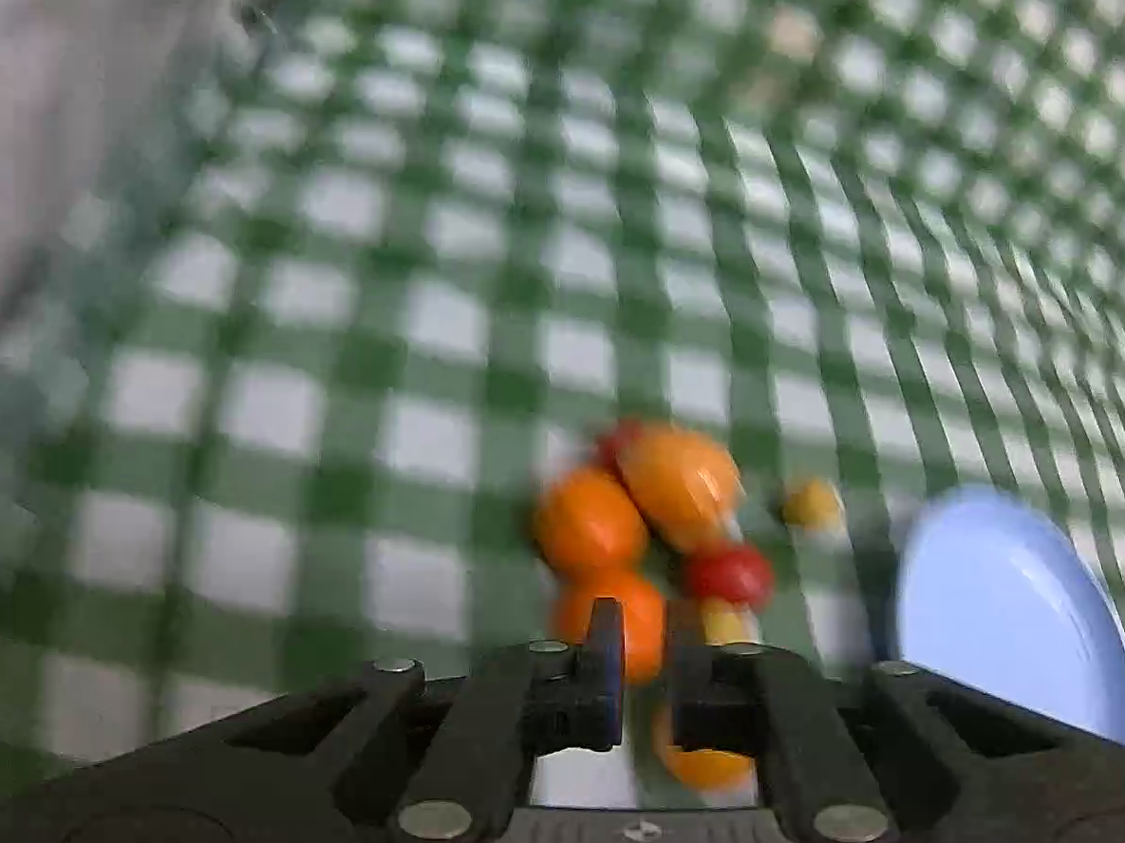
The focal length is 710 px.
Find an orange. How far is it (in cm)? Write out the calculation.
Pixel: (590, 528)
Edges: (559, 481), (612, 570)
Span in pixels = sqrt((612 - 559)**2 + (570 - 481)**2) = 104 px
Actual span ~ 3.7 cm
Distance = focal length * actual span / span in pixels = 710 * 3.7 / 104 = 25.3 cm
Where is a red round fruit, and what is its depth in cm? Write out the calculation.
Pixel: (738, 574)
Edges: (686, 567), (774, 579)
Span in pixels = sqrt((774 - 686)**2 + (579 - 567)**2) = 89 px
Actual span ~ 3.7 cm
Distance = focal length * actual span / span in pixels = 710 * 3.7 / 89 = 29.5 cm
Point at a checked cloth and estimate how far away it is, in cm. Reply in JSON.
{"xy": [901, 155], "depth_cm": 53.6}
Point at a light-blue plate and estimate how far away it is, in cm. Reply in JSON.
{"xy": [1001, 608], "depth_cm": 35.1}
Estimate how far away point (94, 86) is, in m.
0.188
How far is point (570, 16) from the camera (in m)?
0.417
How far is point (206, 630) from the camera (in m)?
0.189
